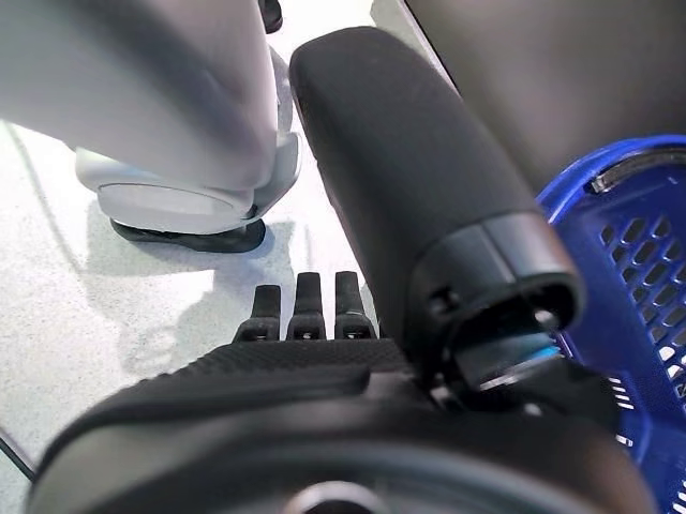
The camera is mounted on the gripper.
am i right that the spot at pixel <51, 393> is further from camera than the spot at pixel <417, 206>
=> yes
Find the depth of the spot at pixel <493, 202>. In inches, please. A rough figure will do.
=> 2 inches
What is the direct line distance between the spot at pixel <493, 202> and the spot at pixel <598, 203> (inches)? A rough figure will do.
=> 15 inches
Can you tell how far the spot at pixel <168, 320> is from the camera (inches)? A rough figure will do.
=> 17 inches
